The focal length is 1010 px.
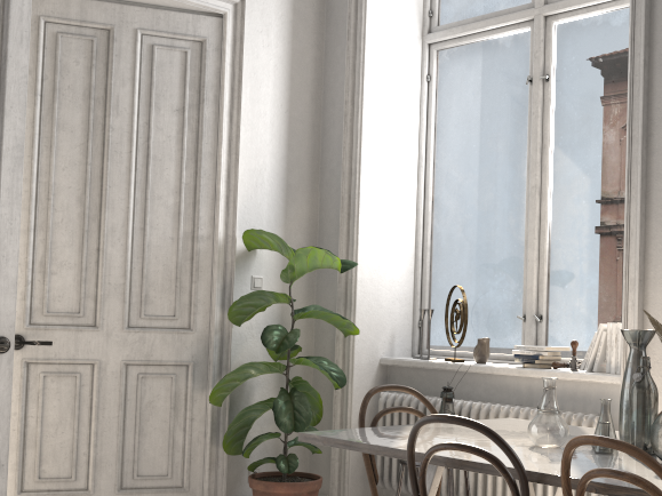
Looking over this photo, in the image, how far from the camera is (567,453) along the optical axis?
7.87 feet

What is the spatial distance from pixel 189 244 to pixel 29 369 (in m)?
1.05

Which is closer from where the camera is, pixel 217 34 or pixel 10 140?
pixel 10 140

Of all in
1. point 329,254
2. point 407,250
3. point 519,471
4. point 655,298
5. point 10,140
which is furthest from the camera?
point 407,250

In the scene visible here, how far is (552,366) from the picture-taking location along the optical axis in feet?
16.5

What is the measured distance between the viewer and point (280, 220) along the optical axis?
5.90 m

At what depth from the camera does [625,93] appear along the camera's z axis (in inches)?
200

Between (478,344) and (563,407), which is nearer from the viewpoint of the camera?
(563,407)

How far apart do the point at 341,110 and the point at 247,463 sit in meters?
2.10

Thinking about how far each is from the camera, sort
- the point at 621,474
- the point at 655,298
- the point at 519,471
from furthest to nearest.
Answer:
the point at 655,298, the point at 519,471, the point at 621,474

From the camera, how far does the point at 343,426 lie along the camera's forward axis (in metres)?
5.77

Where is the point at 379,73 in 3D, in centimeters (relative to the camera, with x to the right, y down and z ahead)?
(28, -102, 593)

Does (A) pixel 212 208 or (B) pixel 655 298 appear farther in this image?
(A) pixel 212 208

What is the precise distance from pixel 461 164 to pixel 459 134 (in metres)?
0.18

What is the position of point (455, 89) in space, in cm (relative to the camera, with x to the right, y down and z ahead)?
(74, -94, 599)

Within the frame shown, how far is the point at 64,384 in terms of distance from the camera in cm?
537

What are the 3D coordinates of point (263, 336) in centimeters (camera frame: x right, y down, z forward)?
(-34, 45, 520)

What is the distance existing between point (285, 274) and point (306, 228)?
63 cm

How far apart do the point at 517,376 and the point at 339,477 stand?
126 centimetres

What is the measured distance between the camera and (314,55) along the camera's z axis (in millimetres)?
6103

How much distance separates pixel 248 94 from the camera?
19.0ft

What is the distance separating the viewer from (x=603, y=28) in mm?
5212

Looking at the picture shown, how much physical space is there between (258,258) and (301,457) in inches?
47.3
